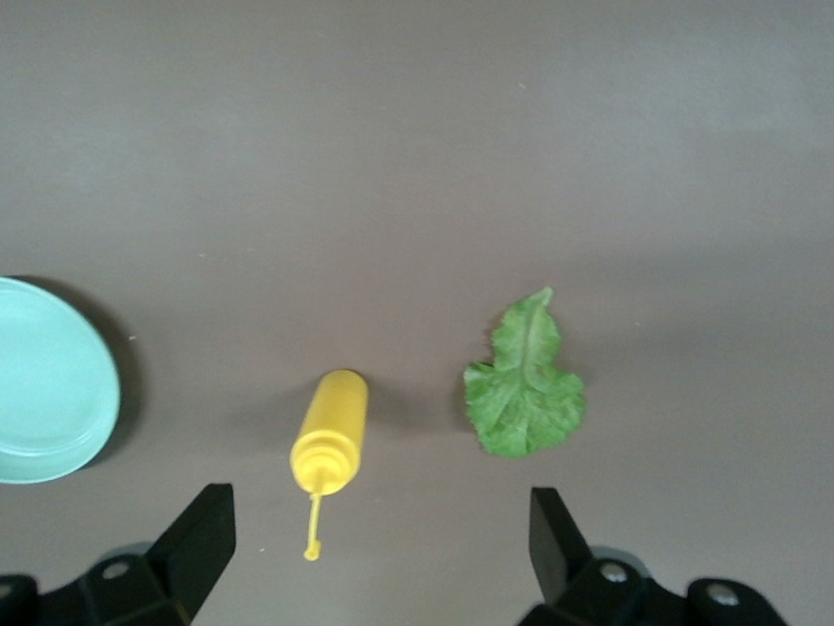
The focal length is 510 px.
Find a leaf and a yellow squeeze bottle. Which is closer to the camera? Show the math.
Leaf: pixel (525, 404), depth ≈ 49.1 cm
Yellow squeeze bottle: pixel (326, 455), depth ≈ 34.5 cm
Depths: 34.5 < 49.1
Closer: yellow squeeze bottle
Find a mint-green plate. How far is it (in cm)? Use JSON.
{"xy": [59, 377], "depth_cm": 46.9}
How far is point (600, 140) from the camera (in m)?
0.445
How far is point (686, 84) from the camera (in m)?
0.436
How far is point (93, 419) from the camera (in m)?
0.477
